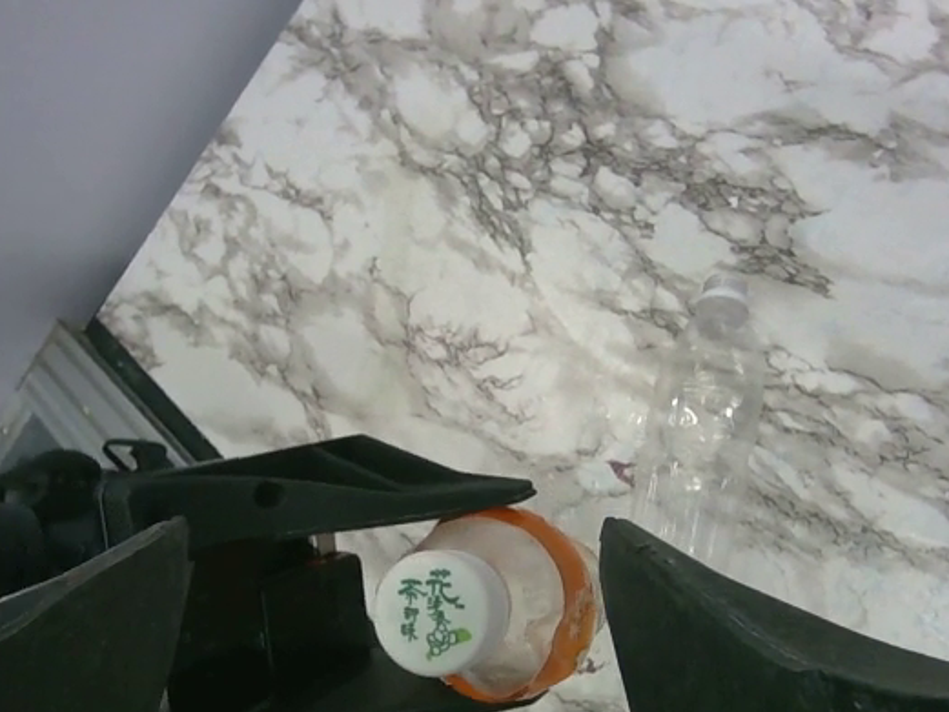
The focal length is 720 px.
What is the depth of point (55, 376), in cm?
75.8
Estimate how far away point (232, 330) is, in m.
0.661
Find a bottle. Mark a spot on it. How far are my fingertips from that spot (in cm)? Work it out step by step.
Where the fingertips would meet: pixel (391, 536), depth ≈ 14.9 cm
Bottle: pixel (691, 472), depth ≈ 47.1 cm
Ahead = object depth − fingertip depth = 47.1 − 14.9 = 32.2 cm
Right of the fingertips ≈ 18.6 cm
Down from the fingertips ≈ 0.1 cm
Distance = √(ahead² + right² + down²) = √(32.2² + 18.6² + 0.1²) = 37.2 cm
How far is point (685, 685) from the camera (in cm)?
9.7
